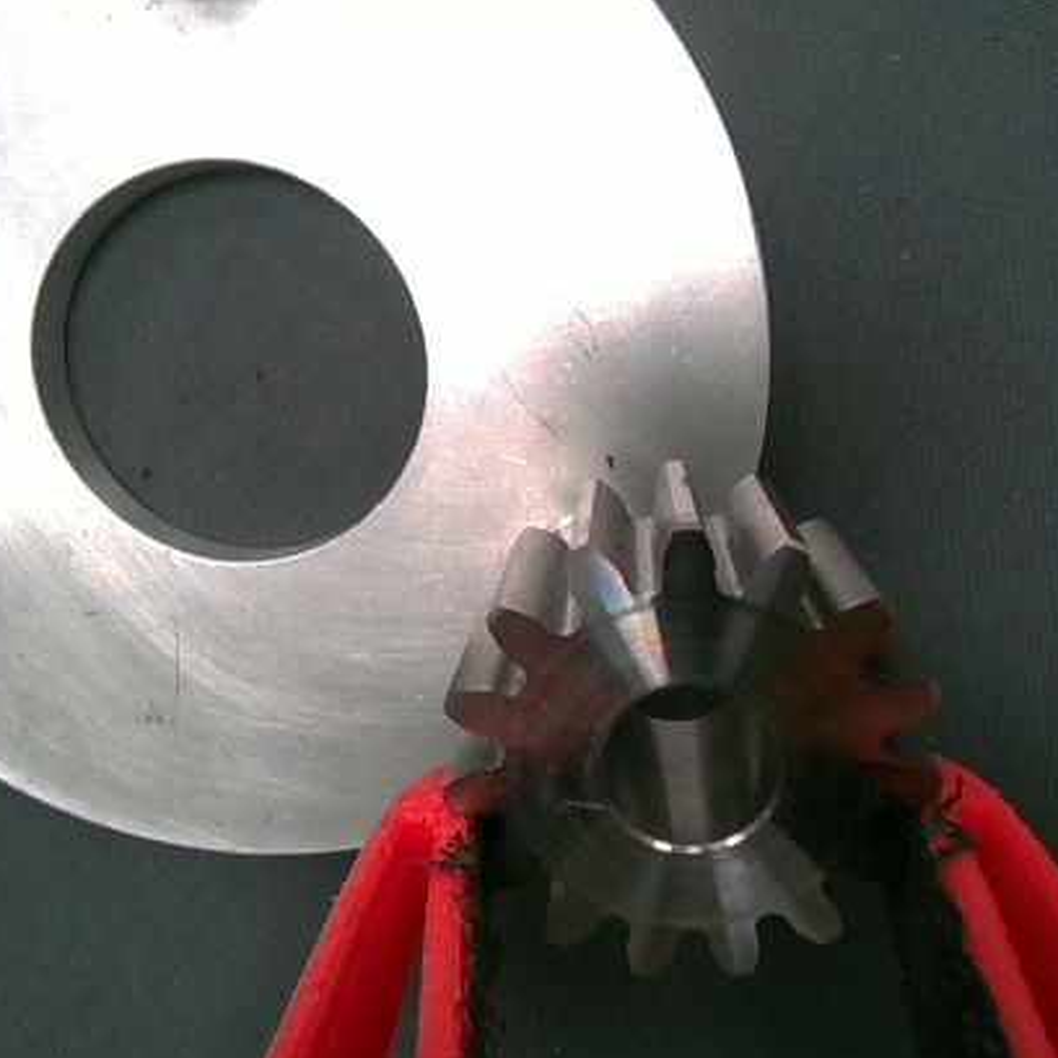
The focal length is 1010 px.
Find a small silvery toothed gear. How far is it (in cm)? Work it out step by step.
Location: (678, 704)
Opposite edges: (519, 828), (884, 605)
Apparent size = √((884 − 519)² + (828 − 605)²) = 428 px
Real size ≈ 3.4 cm
Distance from the camera = focal length × real size / apparent size = 1010 × 3.4 / 428 = 8.0 cm
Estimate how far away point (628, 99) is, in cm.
11.9
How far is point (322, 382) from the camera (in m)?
0.13
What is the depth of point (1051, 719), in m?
0.14
